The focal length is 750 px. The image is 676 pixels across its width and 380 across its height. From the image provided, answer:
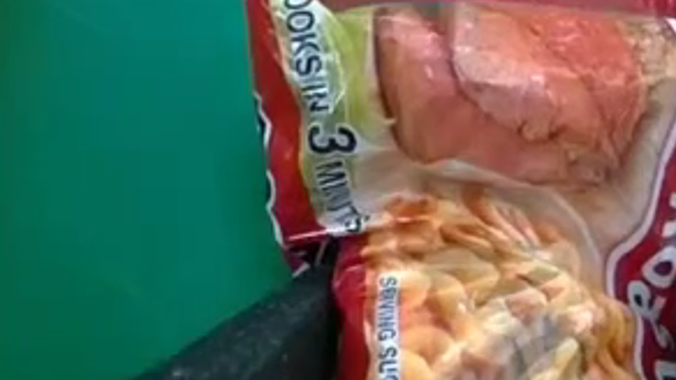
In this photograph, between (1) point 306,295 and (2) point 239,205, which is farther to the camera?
(2) point 239,205

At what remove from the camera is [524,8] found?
9.9 centimetres

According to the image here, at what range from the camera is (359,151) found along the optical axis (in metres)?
0.096

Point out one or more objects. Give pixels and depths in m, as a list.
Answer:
- red packet [552,207]: 0.095 m

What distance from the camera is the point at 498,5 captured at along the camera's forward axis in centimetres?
9.9

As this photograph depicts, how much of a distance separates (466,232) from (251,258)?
39mm

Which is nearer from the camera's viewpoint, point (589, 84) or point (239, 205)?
point (589, 84)

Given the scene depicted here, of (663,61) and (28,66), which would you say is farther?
(28,66)

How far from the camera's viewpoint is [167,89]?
0.410ft

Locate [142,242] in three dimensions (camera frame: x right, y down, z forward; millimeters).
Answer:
(-29, 8, 117)

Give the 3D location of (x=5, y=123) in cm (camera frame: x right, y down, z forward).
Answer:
(-4.9, -1.0, 12.0)

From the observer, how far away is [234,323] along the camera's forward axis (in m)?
0.087

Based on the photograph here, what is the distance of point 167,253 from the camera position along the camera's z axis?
117 millimetres

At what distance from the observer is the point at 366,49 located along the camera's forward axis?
0.096 m

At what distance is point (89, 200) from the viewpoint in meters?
0.118

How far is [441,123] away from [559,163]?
0.053 feet

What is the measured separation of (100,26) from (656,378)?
0.327ft
